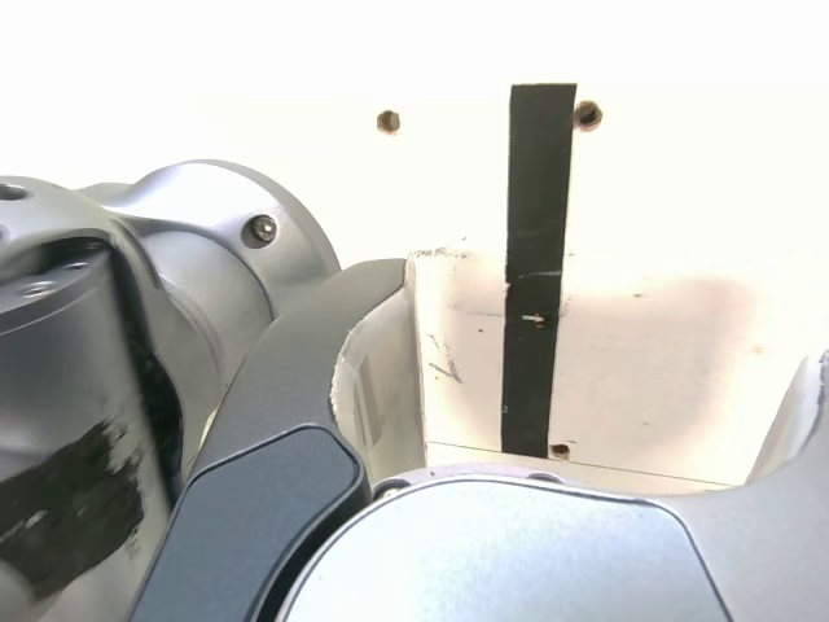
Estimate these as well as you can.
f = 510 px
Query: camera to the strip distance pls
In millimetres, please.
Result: ~178 millimetres
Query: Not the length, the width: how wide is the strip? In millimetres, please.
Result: ~20 millimetres
